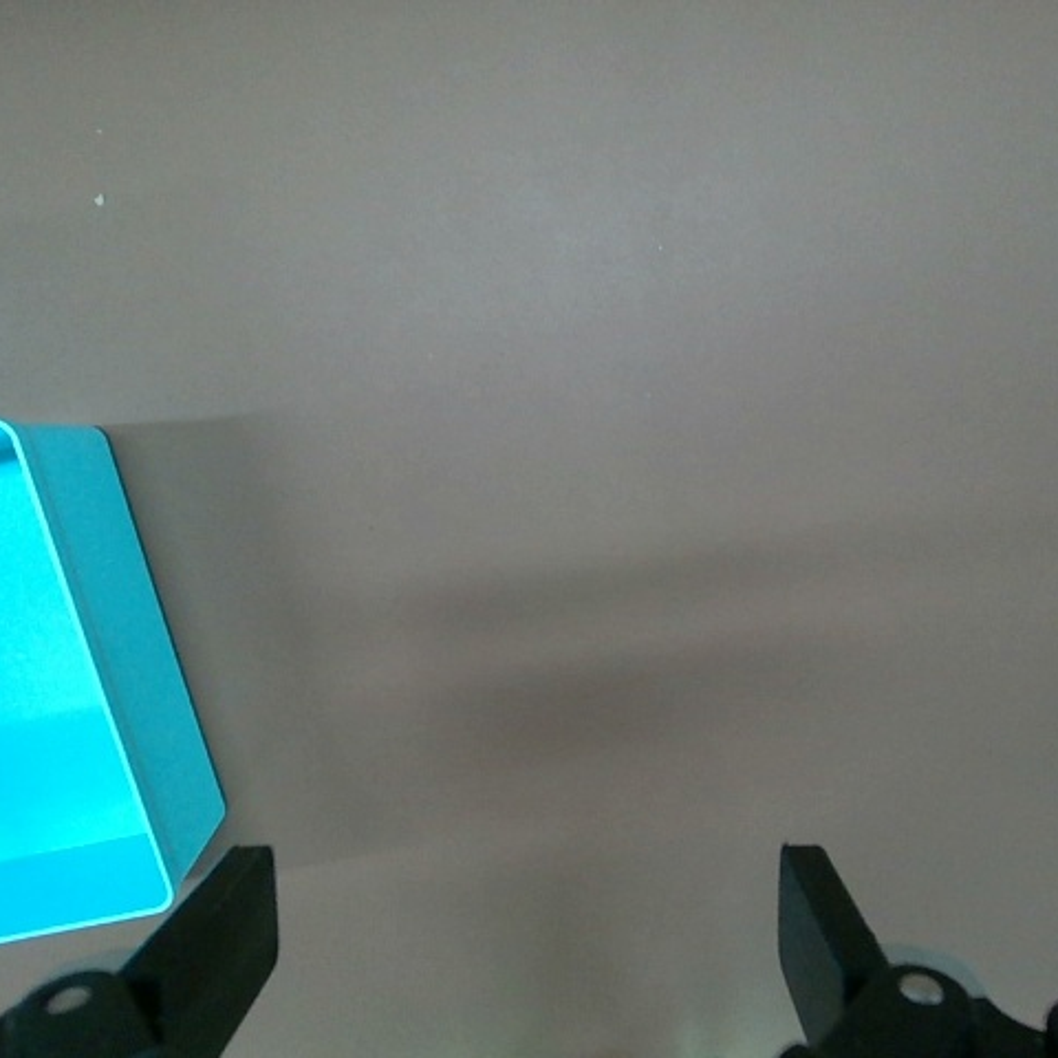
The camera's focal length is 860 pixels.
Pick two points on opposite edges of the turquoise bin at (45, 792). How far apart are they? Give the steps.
Physical size ~ 32.9 cm
Opposite edges: (48, 426), (48, 931)
Size in the image = 931 - 426 = 505 px
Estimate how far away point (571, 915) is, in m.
0.651
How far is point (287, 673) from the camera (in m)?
0.616
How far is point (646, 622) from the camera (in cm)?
60.2
